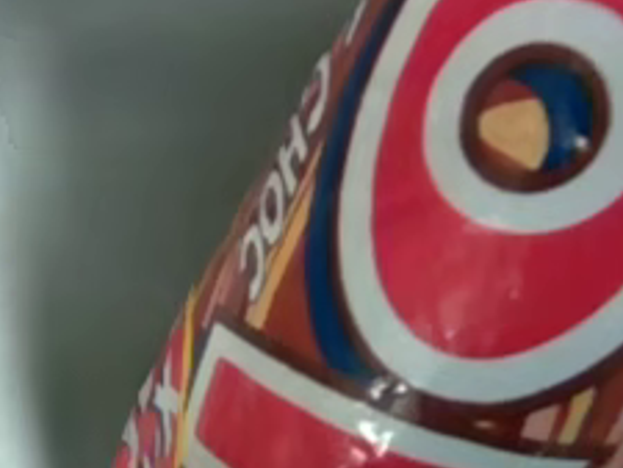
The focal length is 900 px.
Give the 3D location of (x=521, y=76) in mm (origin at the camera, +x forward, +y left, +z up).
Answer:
(53, -11, 9)

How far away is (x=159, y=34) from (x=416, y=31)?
32 millimetres

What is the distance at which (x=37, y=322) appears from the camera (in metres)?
0.09

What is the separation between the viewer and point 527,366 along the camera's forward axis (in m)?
0.05

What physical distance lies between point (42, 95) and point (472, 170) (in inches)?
1.78

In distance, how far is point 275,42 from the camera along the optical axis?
8.0 cm

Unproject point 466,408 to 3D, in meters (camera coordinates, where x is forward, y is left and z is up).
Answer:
(0.053, -0.009, -0.010)

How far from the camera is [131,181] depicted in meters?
0.08

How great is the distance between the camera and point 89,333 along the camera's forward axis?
0.285 feet

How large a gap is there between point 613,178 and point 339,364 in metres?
0.02

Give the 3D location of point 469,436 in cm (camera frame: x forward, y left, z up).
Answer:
(5.3, -0.9, -1.2)

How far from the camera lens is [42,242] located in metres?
0.09

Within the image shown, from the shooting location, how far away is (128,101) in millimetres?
82

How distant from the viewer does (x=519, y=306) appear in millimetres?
52

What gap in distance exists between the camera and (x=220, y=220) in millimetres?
84

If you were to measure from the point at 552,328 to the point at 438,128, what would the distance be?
0.043 feet
